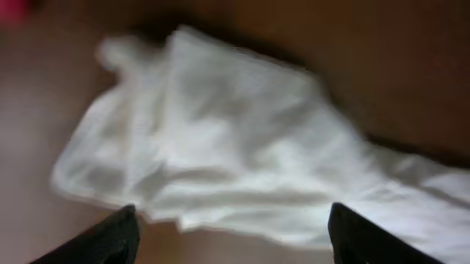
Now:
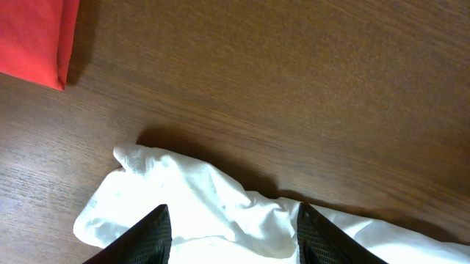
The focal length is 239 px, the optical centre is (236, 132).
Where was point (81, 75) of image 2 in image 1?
out of view
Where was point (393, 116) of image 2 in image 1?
out of view
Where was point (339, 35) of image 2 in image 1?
out of view
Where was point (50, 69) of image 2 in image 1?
out of view
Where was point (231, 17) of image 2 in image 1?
out of view
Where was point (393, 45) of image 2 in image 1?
out of view
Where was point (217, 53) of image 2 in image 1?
out of view
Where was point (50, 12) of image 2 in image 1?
out of view
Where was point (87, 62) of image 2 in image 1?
out of view
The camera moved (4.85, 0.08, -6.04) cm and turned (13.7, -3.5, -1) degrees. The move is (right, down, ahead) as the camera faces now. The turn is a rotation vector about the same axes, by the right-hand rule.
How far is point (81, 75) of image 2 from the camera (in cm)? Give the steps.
In image 1: out of view, so can't triangulate
Depth ≈ 23.9 cm
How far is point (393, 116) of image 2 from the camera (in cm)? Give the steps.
In image 1: out of view, so can't triangulate
Depth ≈ 26.4 cm
